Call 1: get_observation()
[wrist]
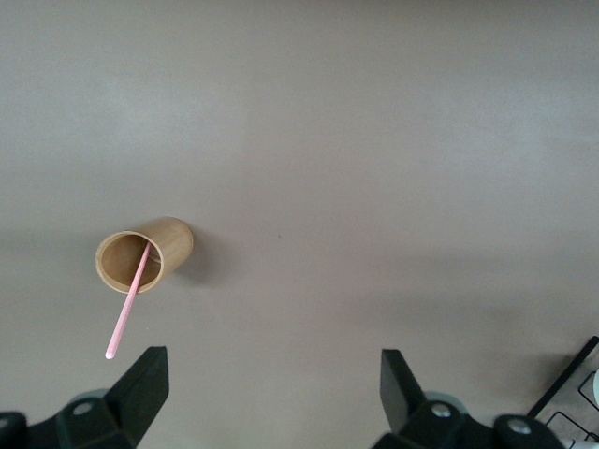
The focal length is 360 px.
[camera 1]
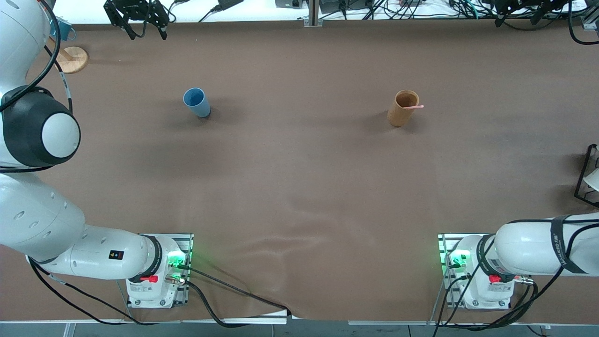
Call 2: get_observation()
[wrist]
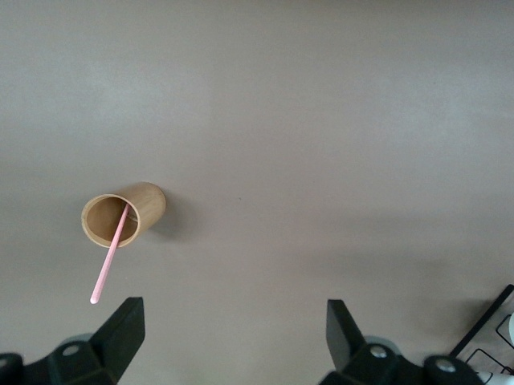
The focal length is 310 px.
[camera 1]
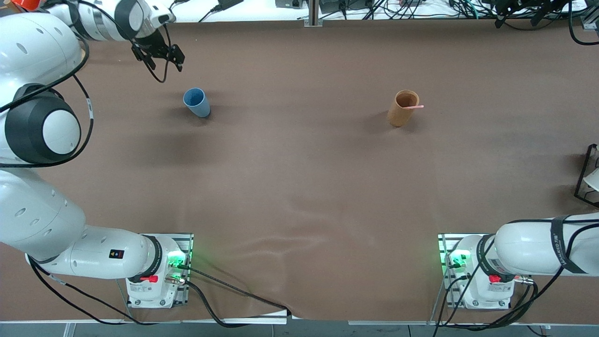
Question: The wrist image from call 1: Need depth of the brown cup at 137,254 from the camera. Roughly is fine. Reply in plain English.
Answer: Along the camera's viewing axis, the brown cup at 137,254 is 20 inches out.

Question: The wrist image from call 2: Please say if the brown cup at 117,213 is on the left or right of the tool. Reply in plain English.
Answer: To center on the brown cup at 117,213, the arm must translate left.

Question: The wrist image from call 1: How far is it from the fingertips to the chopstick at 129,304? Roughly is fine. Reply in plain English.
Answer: From the fingertips, the distance to the chopstick at 129,304 comes to 13 inches.

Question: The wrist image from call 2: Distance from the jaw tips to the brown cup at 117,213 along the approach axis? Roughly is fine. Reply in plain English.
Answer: The fingertips would come level with the brown cup at 117,213 after a forward move of 14 inches.

